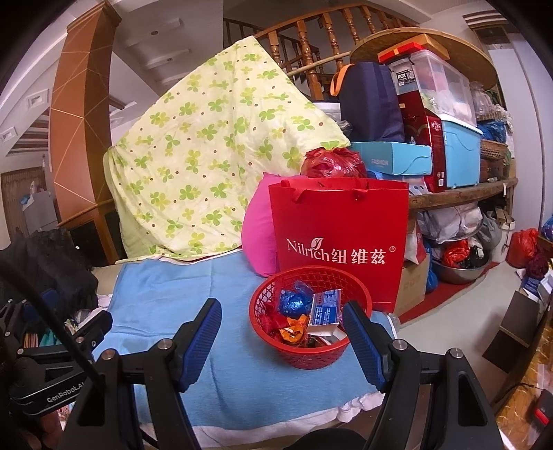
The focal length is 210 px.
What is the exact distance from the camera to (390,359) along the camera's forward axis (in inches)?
2.70

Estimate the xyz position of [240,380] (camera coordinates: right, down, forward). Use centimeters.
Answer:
(-8.4, 29.5, 38.5)

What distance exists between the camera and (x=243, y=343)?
1.590 ft

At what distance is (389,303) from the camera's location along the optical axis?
0.491 metres

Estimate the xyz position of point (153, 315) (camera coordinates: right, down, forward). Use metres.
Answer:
(-0.444, 0.254, 0.625)

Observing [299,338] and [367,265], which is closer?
[299,338]

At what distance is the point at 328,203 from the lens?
0.427 metres

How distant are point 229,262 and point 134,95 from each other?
399.0 centimetres

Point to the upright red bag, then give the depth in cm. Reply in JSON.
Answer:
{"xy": [338, 222], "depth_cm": 43.7}

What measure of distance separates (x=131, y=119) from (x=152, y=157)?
141.51 inches

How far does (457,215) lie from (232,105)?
1.447m

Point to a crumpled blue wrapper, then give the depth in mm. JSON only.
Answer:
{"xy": [292, 301], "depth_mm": 460}

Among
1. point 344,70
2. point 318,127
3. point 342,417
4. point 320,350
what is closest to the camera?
point 320,350

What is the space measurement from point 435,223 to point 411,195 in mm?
520

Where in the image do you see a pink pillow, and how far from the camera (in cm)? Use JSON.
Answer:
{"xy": [257, 235], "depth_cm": 75.6}

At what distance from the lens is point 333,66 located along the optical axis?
94.99 inches

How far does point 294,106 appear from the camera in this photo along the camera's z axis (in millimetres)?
847

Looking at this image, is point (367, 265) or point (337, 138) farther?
point (337, 138)

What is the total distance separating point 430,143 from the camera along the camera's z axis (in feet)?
1.926

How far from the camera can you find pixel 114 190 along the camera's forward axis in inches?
40.81

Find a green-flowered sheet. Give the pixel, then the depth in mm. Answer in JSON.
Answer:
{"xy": [207, 159], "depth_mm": 1164}

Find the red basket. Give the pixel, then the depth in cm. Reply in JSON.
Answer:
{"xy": [311, 350], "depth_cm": 30.5}

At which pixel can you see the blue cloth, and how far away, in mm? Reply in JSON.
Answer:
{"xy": [166, 301], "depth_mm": 703}
